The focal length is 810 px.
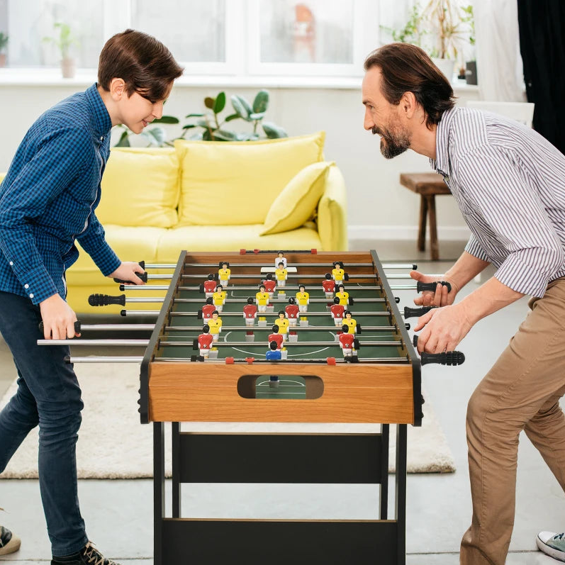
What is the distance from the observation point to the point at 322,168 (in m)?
4.05

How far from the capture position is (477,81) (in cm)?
608

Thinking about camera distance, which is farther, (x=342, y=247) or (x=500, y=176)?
(x=342, y=247)

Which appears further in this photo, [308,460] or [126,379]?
[126,379]

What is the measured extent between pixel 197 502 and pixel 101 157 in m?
1.22

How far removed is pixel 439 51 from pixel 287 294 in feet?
14.0

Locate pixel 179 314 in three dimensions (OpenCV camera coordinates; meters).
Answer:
(-0.26, 0.08, 2.06)

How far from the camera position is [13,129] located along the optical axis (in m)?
5.98

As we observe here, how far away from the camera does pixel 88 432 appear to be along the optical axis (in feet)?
10.2

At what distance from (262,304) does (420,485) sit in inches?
39.7

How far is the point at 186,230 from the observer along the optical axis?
431cm

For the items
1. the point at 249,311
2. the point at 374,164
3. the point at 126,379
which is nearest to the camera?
the point at 249,311

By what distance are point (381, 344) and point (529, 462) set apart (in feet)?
4.30

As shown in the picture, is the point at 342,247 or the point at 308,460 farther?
the point at 342,247

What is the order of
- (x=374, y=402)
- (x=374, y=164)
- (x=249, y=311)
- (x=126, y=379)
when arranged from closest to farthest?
(x=374, y=402)
(x=249, y=311)
(x=126, y=379)
(x=374, y=164)

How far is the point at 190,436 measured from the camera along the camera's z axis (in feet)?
7.18

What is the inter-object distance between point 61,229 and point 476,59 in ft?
15.3

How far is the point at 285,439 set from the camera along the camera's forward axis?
220cm

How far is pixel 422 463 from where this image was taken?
9.33ft

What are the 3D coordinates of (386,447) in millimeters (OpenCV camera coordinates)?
(287, 454, 2236)

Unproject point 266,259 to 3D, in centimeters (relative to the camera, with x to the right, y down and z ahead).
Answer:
(-5, -7, 251)

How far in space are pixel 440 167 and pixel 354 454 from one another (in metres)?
0.82

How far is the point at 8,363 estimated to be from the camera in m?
3.86
